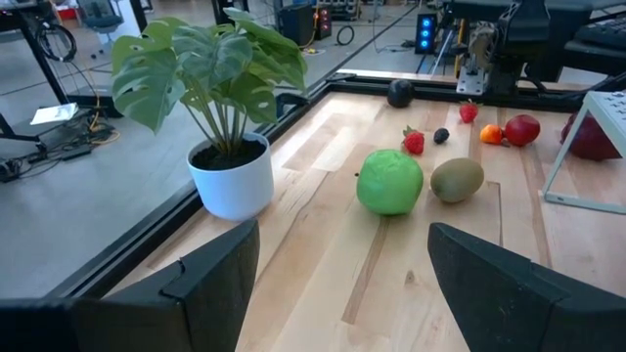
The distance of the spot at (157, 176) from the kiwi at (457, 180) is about 2125 mm.
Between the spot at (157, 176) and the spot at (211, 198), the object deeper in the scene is the spot at (157, 176).
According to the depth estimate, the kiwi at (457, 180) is 376 mm from the camera.
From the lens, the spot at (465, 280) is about 85 mm away.
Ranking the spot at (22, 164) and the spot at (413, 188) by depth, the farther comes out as the spot at (22, 164).
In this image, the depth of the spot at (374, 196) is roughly 356 mm.
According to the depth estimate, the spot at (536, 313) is 61 mm from the camera.
